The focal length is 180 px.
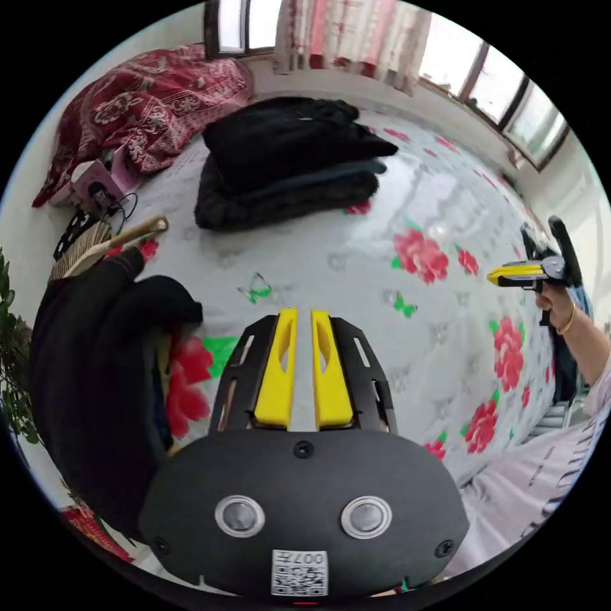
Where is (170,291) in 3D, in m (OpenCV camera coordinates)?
(-0.222, -0.032, 0.233)

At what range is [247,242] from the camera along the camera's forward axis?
15.19 inches

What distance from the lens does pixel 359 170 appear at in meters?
0.373

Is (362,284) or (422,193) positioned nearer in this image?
(362,284)

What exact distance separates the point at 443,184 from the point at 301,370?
99.4 cm

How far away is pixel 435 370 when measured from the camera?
33.4 centimetres

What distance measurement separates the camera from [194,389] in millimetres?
289

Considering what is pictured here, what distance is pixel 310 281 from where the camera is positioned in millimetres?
368

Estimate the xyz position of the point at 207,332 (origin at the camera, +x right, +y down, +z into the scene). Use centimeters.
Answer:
(-20.6, 4.2, 32.2)

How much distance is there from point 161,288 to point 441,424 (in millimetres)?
625

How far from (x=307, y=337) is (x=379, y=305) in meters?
0.170

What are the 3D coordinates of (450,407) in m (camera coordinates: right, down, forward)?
(0.340, 0.231, 0.313)

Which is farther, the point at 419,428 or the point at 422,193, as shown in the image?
the point at 422,193

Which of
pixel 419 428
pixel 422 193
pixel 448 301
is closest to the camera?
pixel 419 428

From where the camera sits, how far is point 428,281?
39.5 cm

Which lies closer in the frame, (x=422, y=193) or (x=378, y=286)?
(x=378, y=286)

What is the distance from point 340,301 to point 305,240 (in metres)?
0.165

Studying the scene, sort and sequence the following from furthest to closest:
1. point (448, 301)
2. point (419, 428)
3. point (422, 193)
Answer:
point (422, 193), point (448, 301), point (419, 428)

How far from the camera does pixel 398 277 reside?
0.390 meters

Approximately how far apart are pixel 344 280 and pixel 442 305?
0.269 m

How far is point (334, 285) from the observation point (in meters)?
0.370

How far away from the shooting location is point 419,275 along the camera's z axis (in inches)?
15.65

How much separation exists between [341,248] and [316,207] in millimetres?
132
